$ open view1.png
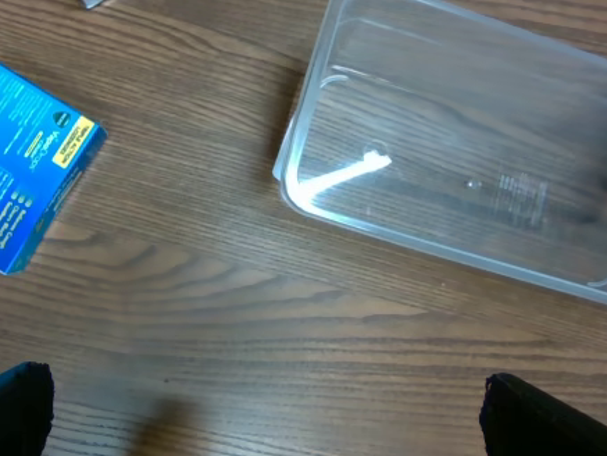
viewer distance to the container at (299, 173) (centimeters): 33.4
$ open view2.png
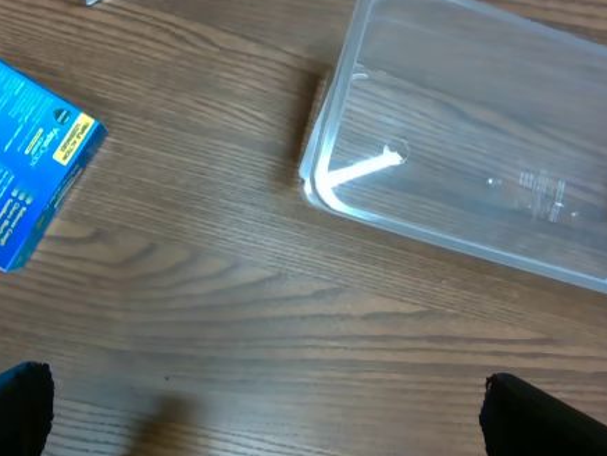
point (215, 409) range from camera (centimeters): 31.9
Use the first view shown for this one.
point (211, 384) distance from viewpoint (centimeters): 31.9
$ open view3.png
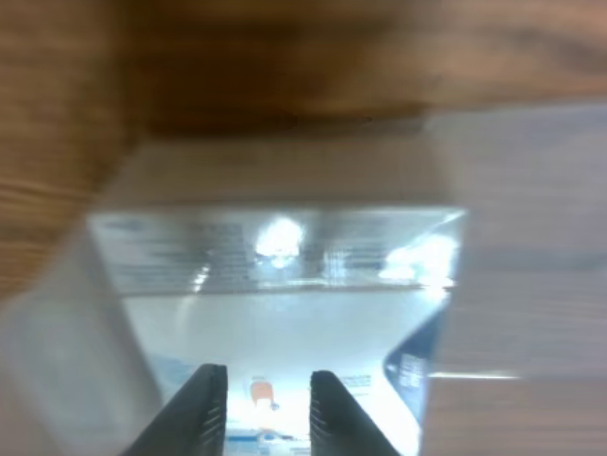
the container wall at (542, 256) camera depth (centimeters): 15.0
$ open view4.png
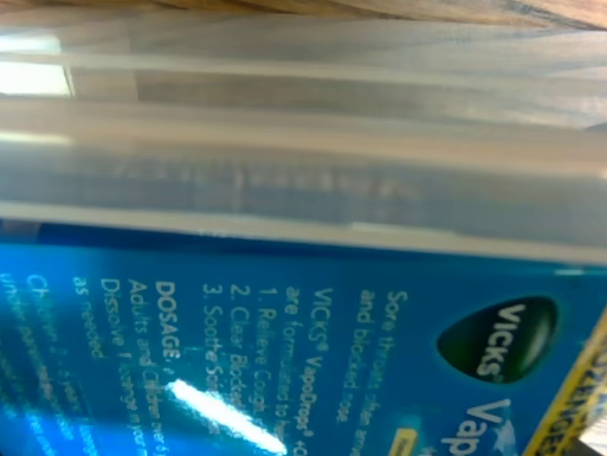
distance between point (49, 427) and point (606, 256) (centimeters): 15.7
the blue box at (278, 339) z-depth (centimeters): 5.2
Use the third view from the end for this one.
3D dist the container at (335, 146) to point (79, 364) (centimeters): 24.0
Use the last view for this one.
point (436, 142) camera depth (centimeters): 13.2
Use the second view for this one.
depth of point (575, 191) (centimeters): 38.1
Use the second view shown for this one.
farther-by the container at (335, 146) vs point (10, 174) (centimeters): 7.3
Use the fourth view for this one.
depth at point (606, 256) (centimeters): 14.7
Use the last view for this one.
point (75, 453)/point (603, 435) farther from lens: point (603, 435)
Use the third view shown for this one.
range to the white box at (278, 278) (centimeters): 9.5
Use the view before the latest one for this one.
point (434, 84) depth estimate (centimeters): 11.7
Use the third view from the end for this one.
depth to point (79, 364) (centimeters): 30.0
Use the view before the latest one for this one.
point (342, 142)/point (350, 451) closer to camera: point (350, 451)
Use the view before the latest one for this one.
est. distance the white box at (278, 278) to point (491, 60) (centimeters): 7.4
